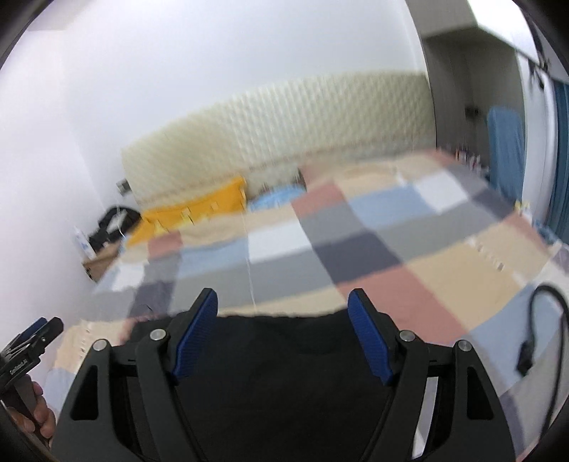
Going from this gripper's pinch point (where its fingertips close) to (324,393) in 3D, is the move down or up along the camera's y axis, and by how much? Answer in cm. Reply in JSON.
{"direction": "down", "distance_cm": 14.2}

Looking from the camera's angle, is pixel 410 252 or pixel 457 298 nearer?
pixel 457 298

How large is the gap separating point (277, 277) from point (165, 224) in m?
0.656

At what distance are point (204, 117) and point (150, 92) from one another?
0.430 m

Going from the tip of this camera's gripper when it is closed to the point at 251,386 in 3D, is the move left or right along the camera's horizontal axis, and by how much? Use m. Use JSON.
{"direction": "left", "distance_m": 0.036}

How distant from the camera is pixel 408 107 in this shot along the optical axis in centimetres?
83.1

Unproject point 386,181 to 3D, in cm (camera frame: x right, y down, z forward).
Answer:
(38.0, -19.4, 71.9)

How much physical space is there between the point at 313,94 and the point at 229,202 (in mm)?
621

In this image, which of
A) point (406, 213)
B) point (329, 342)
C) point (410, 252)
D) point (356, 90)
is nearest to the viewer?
point (329, 342)

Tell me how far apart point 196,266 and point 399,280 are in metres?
0.598

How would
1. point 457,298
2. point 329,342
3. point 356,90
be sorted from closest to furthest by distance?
point 329,342 < point 457,298 < point 356,90

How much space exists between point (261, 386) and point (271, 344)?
0.225ft

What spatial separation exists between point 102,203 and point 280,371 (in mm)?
1733

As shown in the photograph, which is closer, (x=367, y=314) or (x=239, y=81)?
(x=367, y=314)

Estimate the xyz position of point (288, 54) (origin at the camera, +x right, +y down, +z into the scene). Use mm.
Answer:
(33, -881, 804)

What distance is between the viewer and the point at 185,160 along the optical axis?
99.0 cm

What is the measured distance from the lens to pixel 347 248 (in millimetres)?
577

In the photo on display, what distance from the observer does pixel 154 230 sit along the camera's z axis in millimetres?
880

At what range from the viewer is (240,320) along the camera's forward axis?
0.310m

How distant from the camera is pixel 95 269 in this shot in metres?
0.980

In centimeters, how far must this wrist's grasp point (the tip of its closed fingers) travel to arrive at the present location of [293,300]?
36.7

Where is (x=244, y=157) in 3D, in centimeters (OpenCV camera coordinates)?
(-18.1, -36.6, 99.6)

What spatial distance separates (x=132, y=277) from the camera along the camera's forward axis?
703mm

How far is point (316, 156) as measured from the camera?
38.85 inches

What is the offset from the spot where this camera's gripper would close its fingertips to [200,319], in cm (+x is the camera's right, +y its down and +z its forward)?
(-3.8, 0.2, -4.0)

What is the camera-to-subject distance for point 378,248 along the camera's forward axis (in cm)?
54.1

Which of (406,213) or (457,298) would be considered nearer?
(457,298)
